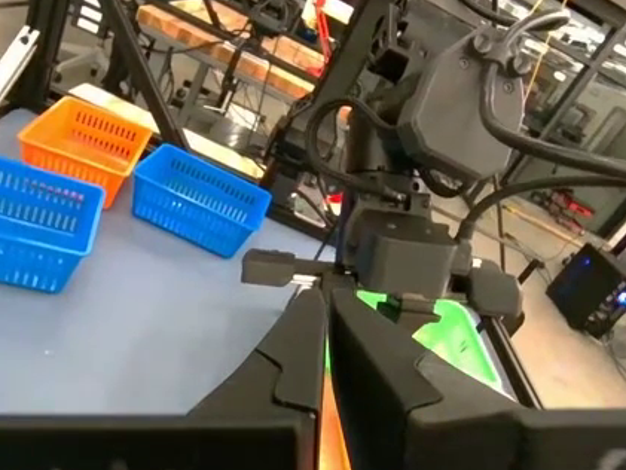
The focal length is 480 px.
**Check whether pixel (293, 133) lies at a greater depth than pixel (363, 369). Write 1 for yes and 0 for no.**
1

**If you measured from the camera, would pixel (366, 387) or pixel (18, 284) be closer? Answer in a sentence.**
Of pixel (366, 387) and pixel (18, 284), the camera is closer to pixel (366, 387).

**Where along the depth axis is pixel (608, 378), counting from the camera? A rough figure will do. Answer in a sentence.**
Pixel (608, 378) lies at roughly 244 cm from the camera.

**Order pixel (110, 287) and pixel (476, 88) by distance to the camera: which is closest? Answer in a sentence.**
Between pixel (110, 287) and pixel (476, 88), the one that comes first in depth is pixel (476, 88).

